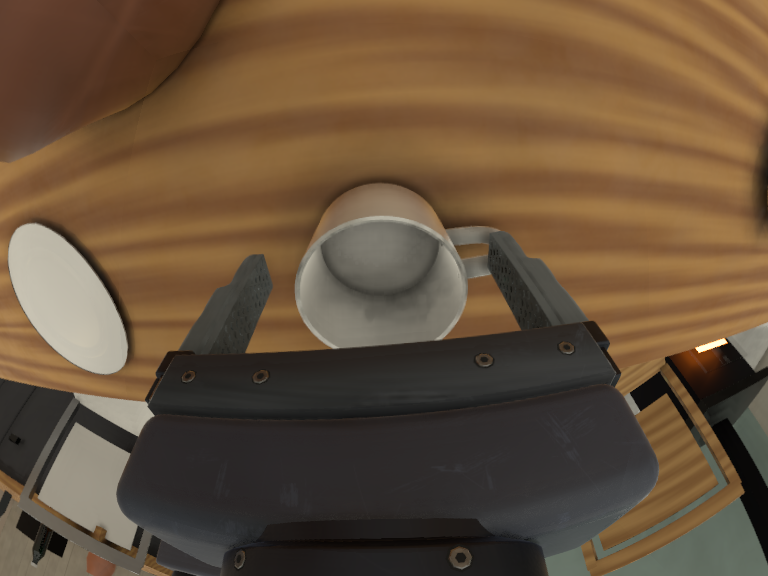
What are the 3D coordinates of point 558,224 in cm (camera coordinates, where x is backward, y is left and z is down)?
(-22.4, -12.9, -4.7)

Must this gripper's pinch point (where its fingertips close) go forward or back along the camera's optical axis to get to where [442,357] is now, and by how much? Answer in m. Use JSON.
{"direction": "back", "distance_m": 0.090}

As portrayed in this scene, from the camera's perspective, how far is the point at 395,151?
0.645 feet

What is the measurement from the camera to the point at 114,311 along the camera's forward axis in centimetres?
24.9

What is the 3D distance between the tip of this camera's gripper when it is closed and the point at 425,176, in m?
0.077

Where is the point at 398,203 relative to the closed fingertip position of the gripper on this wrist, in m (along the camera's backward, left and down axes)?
(-0.005, -0.011, -0.029)

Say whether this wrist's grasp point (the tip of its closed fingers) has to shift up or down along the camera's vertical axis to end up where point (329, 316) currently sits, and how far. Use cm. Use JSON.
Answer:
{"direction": "down", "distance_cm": 3.1}

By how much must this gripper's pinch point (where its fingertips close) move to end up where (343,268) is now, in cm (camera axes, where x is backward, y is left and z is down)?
(-7.1, 2.5, 0.0)

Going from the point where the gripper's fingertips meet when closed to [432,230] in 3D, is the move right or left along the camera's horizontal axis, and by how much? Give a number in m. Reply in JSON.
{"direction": "right", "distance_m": 0.026}

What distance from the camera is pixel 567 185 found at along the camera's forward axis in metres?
0.207

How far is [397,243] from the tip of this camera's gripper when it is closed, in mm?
65

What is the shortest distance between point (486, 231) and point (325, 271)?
109 millimetres

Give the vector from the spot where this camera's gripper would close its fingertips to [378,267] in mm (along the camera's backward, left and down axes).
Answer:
(-71, 0, 0)

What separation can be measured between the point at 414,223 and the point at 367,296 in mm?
103

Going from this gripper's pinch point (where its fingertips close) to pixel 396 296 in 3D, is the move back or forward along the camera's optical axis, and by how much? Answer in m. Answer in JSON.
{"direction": "forward", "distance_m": 0.080}

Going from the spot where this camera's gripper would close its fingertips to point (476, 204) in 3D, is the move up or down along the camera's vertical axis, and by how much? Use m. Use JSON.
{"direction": "up", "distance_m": 0.042}

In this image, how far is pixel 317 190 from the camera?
0.685 feet

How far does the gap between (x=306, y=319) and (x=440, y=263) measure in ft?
0.314

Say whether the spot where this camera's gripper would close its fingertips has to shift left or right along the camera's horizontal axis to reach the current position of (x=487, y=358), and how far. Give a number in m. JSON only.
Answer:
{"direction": "right", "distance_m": 0.026}

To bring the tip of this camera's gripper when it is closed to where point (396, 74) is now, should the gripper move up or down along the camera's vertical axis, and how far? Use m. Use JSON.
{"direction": "up", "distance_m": 0.111}
